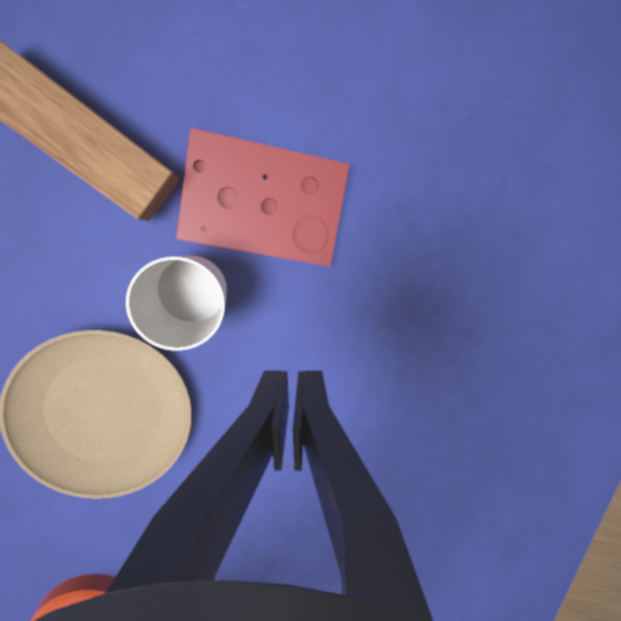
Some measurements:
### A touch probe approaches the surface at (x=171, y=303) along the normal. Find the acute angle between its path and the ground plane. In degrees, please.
89 deg

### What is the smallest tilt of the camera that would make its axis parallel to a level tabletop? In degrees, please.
76 deg

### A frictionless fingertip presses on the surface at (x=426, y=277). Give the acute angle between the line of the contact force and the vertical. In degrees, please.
0 deg

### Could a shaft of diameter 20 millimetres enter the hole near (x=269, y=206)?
nope

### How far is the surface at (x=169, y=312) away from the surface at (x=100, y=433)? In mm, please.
116 millimetres

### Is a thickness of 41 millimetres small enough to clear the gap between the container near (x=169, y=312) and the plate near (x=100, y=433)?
nope

